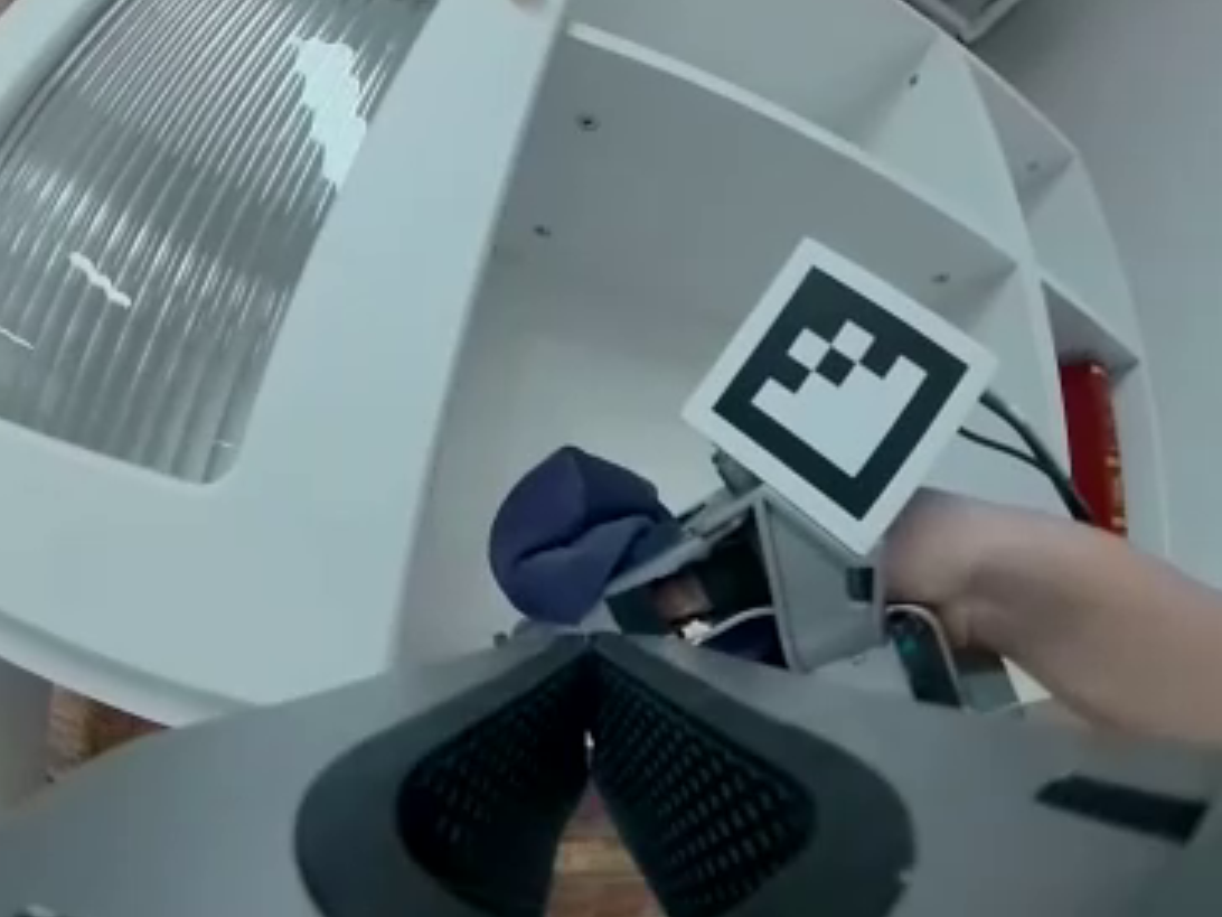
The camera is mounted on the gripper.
In the real world, how wide is the dark blue-grey cloth? Use cm. 6.9 centimetres
